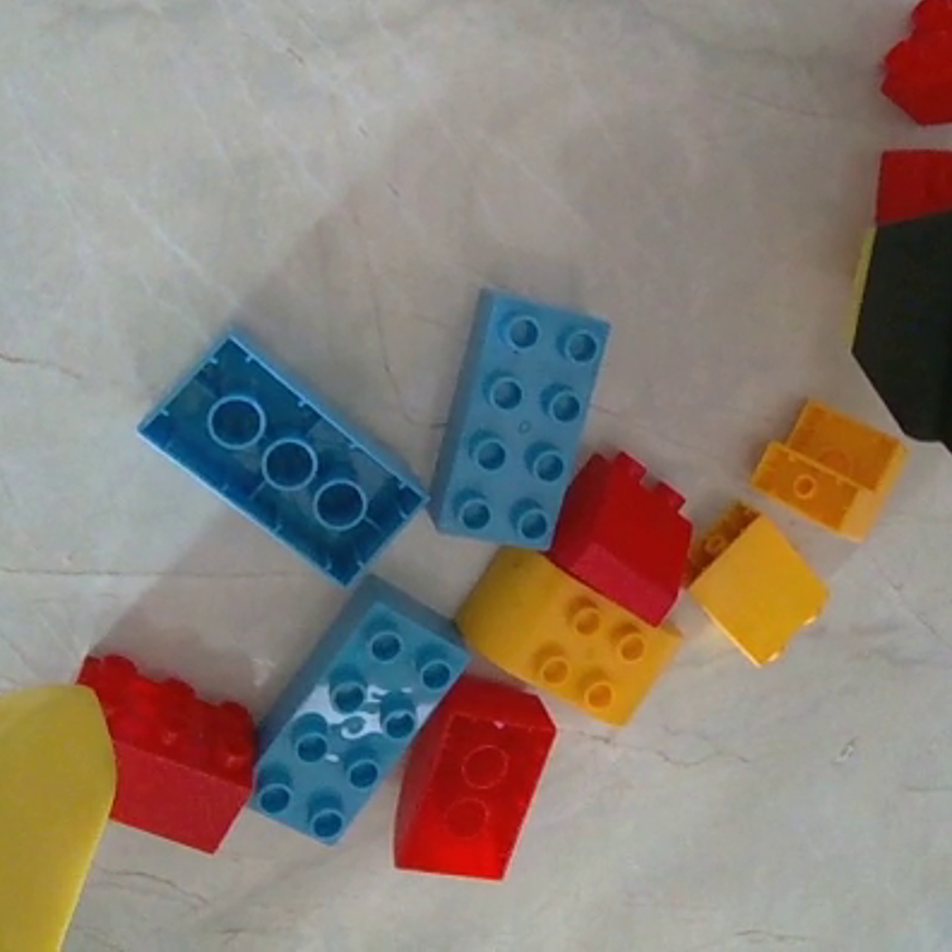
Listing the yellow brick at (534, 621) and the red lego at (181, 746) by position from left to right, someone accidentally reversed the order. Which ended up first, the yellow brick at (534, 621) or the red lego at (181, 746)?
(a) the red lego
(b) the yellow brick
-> b
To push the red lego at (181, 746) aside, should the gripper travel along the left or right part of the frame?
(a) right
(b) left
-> b
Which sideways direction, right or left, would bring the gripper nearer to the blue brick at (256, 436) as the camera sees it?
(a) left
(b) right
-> a
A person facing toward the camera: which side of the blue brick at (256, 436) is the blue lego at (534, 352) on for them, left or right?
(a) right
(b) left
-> b
